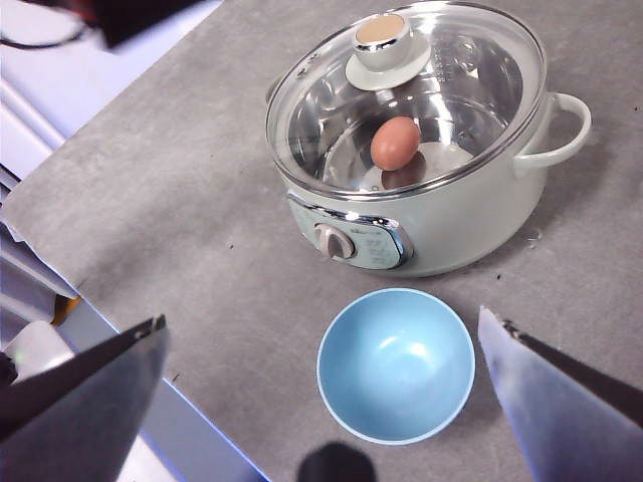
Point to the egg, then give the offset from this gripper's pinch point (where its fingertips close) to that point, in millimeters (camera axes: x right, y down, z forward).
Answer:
[394, 144], offset (61, -116, 296)

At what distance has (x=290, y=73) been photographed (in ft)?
1.49

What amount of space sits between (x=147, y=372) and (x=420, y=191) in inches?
9.66

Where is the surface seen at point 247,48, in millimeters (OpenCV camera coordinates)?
(-145, -338, 804)

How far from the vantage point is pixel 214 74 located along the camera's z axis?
2.585ft

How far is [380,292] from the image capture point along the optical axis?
0.38 m

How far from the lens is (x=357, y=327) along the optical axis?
1.270ft

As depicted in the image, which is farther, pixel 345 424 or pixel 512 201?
pixel 512 201

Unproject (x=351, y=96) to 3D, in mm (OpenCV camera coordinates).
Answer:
(23, -151, 480)

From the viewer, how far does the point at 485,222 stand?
0.36m

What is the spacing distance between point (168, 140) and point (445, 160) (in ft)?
1.47

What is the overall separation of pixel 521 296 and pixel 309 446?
0.726ft

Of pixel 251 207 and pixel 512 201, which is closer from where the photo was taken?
pixel 512 201

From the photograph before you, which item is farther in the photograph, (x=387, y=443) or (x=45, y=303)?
(x=45, y=303)

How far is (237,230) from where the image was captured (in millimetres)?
553

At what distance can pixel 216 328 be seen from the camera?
47.8 cm

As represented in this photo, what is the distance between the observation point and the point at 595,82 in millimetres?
504

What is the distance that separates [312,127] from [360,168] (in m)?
0.07
